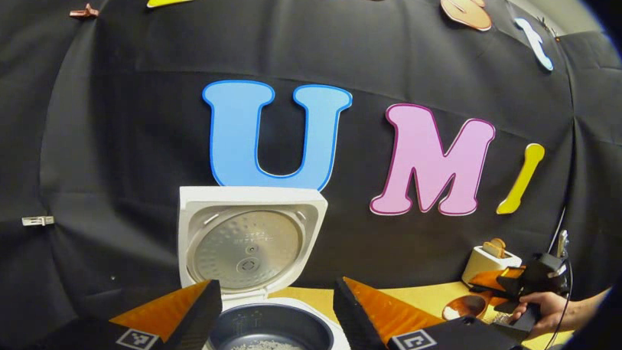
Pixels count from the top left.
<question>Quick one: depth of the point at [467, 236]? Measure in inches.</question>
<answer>Maybe 27.1 in.</answer>
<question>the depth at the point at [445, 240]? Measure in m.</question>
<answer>It's roughly 0.690 m from the lens.</answer>
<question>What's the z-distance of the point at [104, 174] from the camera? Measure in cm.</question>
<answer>Somewhere near 50.9 cm.</answer>
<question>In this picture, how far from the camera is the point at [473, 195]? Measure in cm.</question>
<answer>Maybe 62.9 cm.</answer>
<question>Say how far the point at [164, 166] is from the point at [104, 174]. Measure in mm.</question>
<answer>About 212 mm apart.</answer>
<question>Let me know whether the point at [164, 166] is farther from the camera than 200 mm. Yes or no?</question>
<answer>yes</answer>
